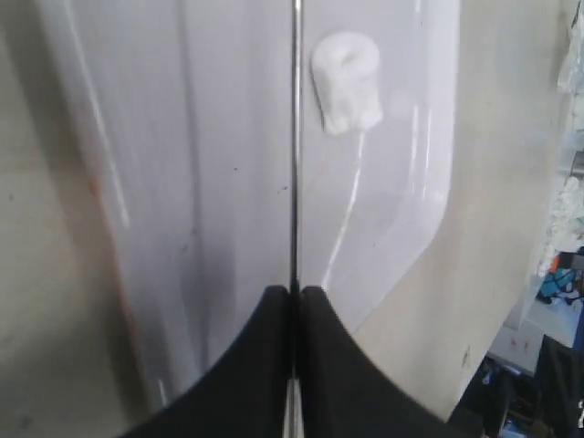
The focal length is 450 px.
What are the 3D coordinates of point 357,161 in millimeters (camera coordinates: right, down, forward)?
(26, -15, 176)

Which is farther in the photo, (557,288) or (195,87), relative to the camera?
(557,288)

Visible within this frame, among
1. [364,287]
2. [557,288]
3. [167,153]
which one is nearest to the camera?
[167,153]

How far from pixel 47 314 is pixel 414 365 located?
10.18 inches

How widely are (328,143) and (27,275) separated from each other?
0.102 metres

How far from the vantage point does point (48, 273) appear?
87mm

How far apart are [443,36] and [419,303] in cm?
15.6

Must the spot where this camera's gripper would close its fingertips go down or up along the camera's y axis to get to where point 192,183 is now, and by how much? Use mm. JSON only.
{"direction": "up", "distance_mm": 35}

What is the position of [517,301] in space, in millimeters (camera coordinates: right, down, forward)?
(352, 160, 703)

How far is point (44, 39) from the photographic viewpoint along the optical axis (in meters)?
0.079

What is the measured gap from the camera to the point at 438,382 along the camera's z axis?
35.8 cm

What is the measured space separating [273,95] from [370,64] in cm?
5.4

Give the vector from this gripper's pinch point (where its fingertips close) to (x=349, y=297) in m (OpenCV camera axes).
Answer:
(0.023, 0.010, 0.070)

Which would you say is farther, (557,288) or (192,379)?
(557,288)

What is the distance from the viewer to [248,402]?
6.6 cm

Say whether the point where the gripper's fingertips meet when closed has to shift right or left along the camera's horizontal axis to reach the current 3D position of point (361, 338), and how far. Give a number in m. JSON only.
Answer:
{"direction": "right", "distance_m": 0.033}

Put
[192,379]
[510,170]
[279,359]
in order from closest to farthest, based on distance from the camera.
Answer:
[279,359]
[192,379]
[510,170]

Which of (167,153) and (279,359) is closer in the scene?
(279,359)

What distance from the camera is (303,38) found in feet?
0.447

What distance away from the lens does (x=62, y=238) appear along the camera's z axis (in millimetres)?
88

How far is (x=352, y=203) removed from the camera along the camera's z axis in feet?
0.590

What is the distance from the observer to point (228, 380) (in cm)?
7.3

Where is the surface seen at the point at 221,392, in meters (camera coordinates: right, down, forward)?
(-0.011, 0.030, 0.069)

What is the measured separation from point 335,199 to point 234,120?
0.062 metres

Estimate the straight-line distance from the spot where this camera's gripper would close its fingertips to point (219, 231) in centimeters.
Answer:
3.1

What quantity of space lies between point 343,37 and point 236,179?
6.7cm

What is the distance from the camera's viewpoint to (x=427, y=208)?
239 mm
